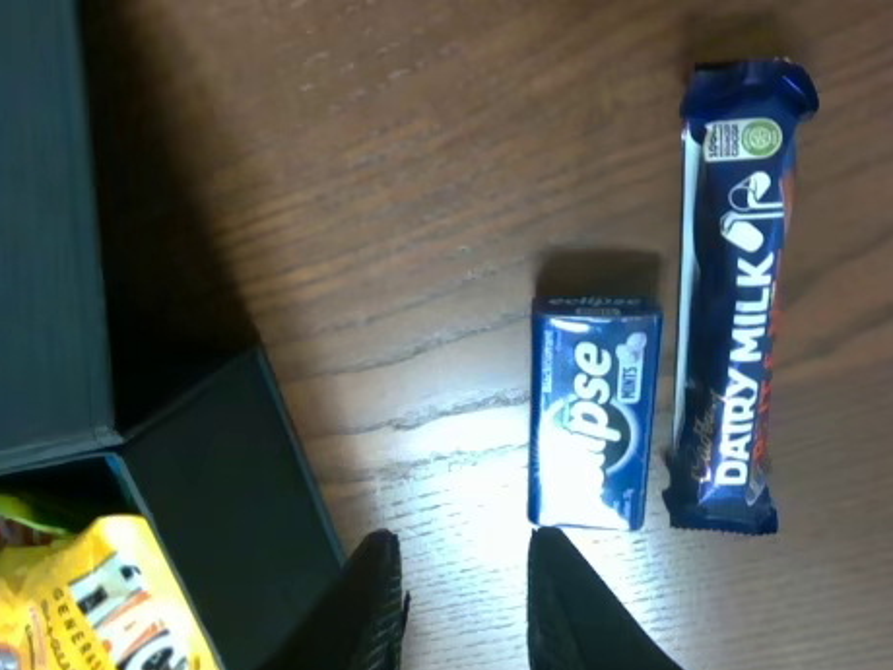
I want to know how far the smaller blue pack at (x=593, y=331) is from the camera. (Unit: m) 0.188 m
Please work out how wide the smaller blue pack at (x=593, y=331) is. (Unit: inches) 1.5 in
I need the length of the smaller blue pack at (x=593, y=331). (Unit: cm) 7.7 cm
